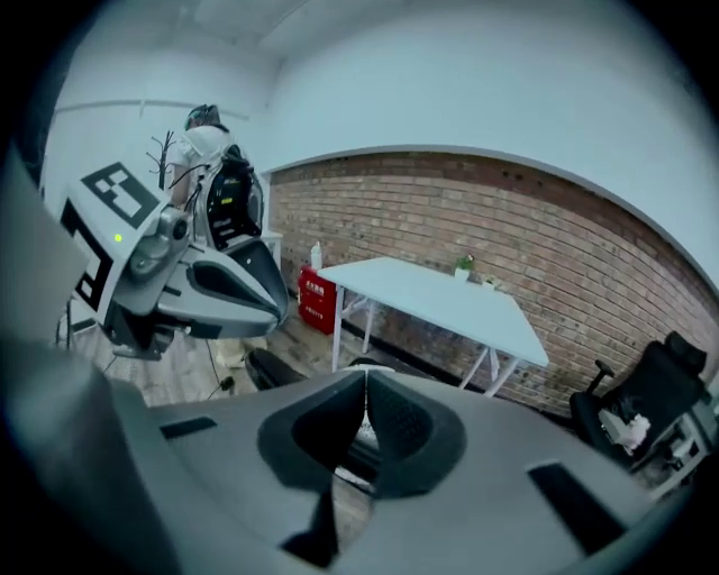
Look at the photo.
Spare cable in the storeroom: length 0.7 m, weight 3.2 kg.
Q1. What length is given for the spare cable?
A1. The spare cable's length is given as 0.7 m.

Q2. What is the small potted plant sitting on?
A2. The white table.

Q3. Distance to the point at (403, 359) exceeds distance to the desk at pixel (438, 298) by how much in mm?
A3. 669 millimetres

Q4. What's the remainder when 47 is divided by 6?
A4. The remainder is 5, since 6 times 7 is 42.

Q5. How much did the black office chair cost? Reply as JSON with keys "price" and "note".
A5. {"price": null, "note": "can't tell the price from a photo"}

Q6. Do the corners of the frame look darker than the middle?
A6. Yes, dark vignetting at the corners.

